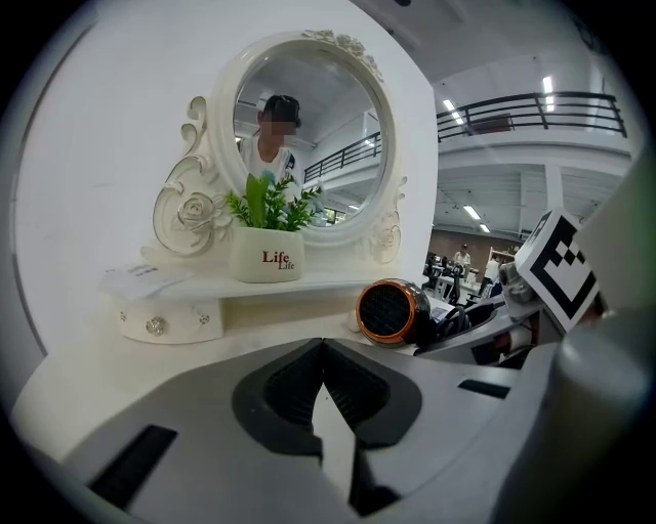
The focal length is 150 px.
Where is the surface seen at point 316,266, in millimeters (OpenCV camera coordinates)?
(-23, 11, 373)

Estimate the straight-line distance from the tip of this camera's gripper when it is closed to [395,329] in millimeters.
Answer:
55

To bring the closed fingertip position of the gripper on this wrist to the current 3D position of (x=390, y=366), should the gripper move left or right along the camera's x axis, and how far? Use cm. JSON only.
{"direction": "right", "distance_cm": 2.2}

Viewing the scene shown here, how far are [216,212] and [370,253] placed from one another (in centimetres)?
41.7

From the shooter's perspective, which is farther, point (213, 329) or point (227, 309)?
point (227, 309)

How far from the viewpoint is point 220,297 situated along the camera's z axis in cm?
17.5

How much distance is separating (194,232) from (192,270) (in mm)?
74

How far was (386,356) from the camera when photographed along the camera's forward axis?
0.073 meters

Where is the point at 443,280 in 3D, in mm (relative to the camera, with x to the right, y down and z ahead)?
(2413, 390, 2710)

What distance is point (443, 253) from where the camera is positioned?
501.0cm

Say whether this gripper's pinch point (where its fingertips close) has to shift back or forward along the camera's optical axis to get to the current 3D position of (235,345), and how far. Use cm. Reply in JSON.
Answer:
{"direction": "forward", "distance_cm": 8.6}

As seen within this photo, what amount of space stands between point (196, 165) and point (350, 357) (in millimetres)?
361

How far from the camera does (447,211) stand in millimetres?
4086

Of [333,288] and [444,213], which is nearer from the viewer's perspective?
[333,288]

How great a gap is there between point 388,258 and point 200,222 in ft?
1.738

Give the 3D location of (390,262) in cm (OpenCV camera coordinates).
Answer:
(22.8, 0.2, 52.2)

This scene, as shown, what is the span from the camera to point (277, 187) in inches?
9.21

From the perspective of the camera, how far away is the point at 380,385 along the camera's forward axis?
0.054 meters

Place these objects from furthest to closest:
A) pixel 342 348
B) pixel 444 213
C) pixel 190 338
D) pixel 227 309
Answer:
pixel 444 213 > pixel 227 309 > pixel 190 338 > pixel 342 348

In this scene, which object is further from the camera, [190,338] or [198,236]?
[198,236]

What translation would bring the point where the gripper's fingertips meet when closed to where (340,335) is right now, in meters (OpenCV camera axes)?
(0.021, 0.084, 0.163)

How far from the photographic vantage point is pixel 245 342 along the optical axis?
0.684ft

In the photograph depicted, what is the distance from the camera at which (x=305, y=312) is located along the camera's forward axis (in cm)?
33.0

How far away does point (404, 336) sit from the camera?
0.397 ft

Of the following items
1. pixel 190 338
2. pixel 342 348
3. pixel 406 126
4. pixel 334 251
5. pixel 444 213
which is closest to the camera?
pixel 342 348

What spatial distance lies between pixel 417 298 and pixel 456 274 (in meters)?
2.984

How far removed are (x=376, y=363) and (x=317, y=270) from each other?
30.6 centimetres
